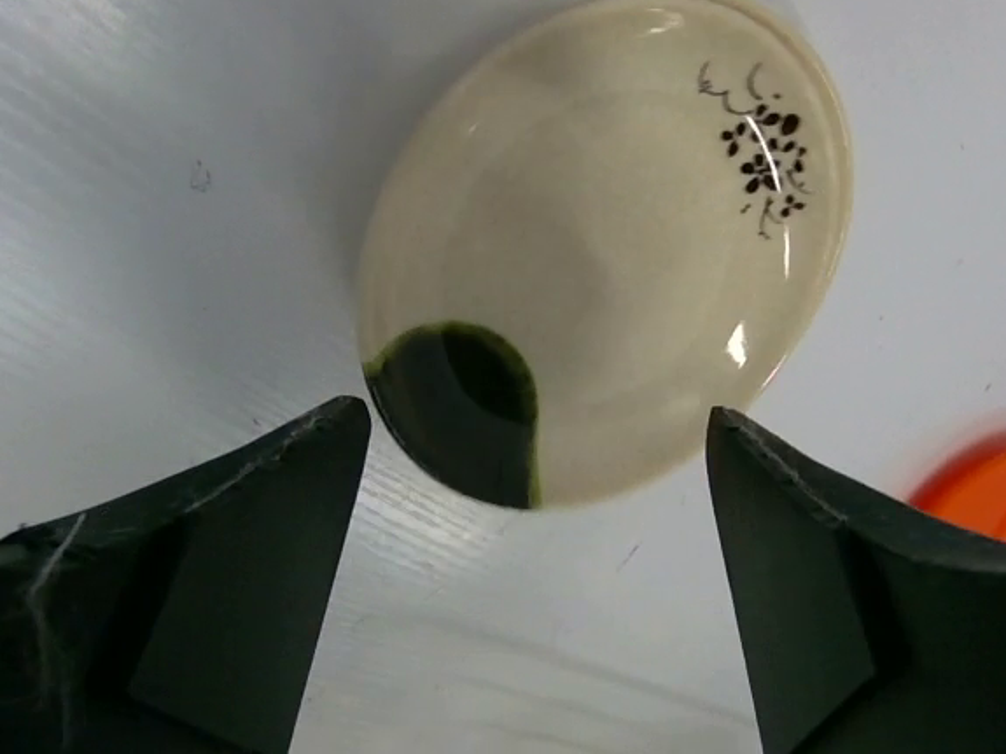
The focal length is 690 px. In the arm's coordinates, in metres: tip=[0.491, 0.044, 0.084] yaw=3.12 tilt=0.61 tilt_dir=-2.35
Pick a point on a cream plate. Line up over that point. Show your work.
Cream plate: at (614, 249)
Where the gripper would land: (455, 322)
Gap right in the image ≈ 0.051 m
Gap up in the image ≈ 0.014 m
Image right, in the arm's axes = (cos(yaw), sin(yaw)) = (cos(3.12), sin(3.12)) = (-1.000, 0.022)
Image up, in the arm's axes = (-sin(yaw), cos(yaw)) = (-0.022, -1.000)
Move = gap right × image right + gap up × image up = 0.051 × (-1.000, 0.022) + 0.014 × (-0.022, -1.000) = (-0.051, -0.013) m
Goal = tip + move = (0.491, 0.044) + (-0.051, -0.013) = (0.440, 0.031) m
Distance to move = √((-0.051)² + (-0.013)²) = 0.053 m
Lined up to begin with (within 0.02 m)? 0.053 ≥ 0.02, so no
